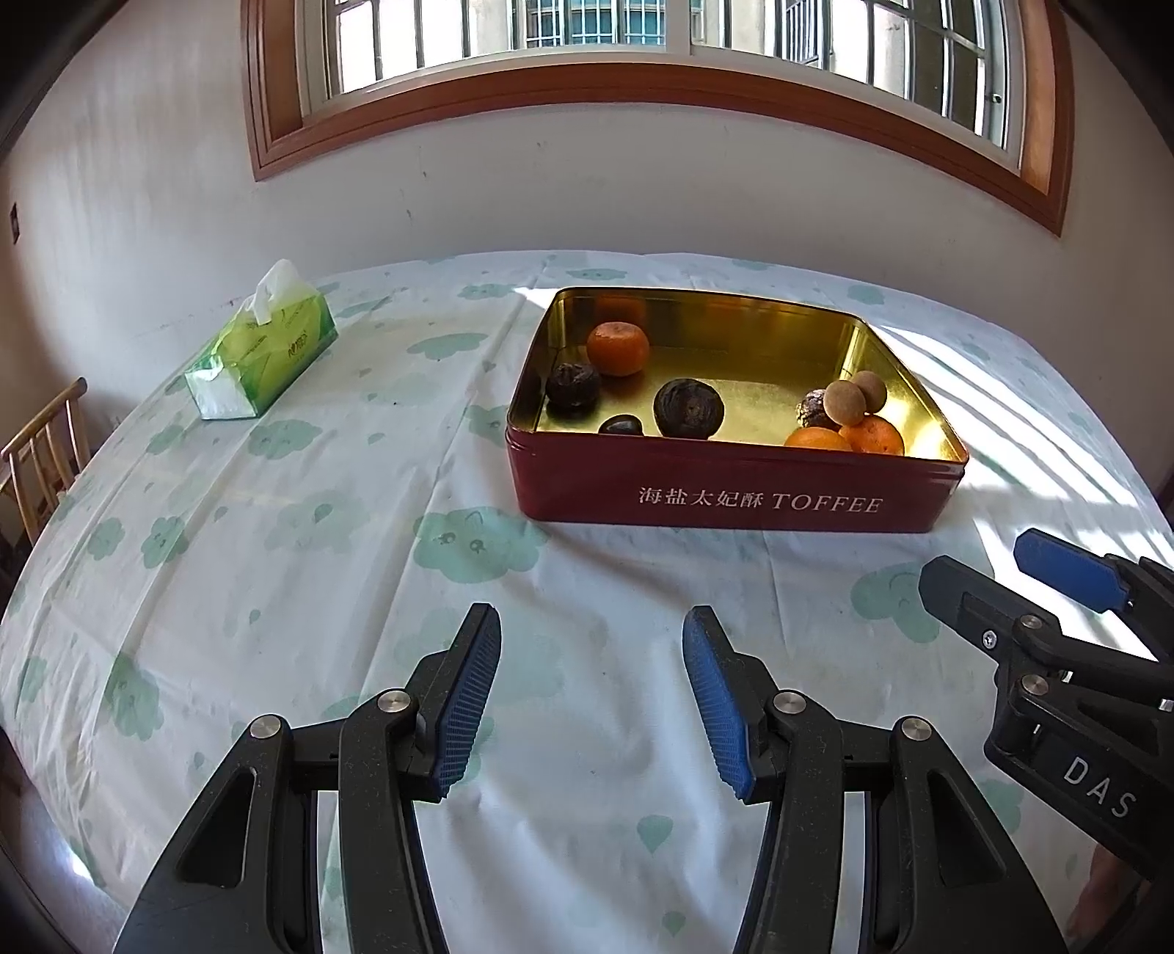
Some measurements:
### Find the depth of the green tissue pack at (283, 326).
0.309 meters

### For my lab report, what is the width of the orange at (617, 346)?
0.042 meters

